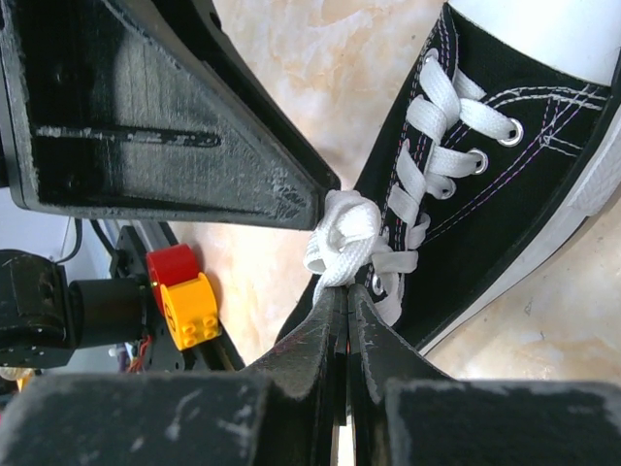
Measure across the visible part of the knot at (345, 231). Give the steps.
True span ~ 3.2 cm
Opposite edges: (324, 287), (360, 195)
Apparent span = sqrt((360 - 324)**2 + (287 - 195)**2) = 99 px
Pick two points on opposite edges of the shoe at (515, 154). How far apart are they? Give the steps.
True span ~ 8.8 cm
Opposite edges: (398, 94), (605, 201)
Apparent span = sqrt((605 - 398)**2 + (201 - 94)**2) = 233 px
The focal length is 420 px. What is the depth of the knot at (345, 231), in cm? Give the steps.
Distance = focal length * true span / apparent span = 420 * 3.2 / 99 = 13.6 cm
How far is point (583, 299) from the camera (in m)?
0.155
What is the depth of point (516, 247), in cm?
14.7
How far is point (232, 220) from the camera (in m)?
0.125
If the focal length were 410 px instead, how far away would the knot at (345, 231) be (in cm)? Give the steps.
Distance = focal length * true span / apparent span = 410 * 3.2 / 99 = 13.3 cm
